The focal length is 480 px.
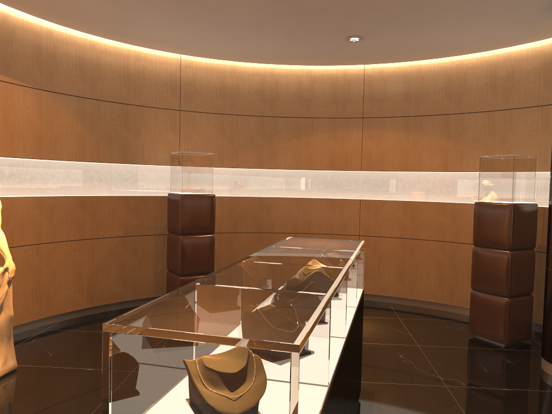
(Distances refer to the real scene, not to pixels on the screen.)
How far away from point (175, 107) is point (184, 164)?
1.14 metres

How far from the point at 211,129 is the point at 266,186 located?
1120 mm

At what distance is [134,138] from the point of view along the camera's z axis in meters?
6.07

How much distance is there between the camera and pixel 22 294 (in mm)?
5038

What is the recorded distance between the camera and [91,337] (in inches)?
197

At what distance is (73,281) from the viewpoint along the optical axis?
18.3ft

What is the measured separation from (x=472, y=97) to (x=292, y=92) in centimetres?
239

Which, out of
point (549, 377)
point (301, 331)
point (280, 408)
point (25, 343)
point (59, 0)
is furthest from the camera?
point (25, 343)

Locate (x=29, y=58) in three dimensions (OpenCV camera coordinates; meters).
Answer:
(-2.58, -1.55, 5.01)

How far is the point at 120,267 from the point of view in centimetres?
604

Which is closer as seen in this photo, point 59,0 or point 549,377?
point 549,377

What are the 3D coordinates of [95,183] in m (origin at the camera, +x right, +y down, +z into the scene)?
(-2.17, -0.29, 5.75)

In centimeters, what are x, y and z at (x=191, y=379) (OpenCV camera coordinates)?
(-24, 49, 136)

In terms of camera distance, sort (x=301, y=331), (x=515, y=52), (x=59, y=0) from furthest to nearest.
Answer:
(x=515, y=52), (x=59, y=0), (x=301, y=331)

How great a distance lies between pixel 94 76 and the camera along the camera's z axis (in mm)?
5659

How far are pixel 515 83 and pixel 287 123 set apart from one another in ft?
9.65

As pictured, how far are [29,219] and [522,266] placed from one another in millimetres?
5204

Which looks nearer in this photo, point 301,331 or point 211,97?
point 301,331

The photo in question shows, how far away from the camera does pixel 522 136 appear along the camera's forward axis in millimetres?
5616

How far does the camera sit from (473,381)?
408 cm

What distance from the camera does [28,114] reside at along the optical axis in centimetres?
501

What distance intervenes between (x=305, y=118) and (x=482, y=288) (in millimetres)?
3281

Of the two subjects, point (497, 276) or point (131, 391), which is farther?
point (497, 276)
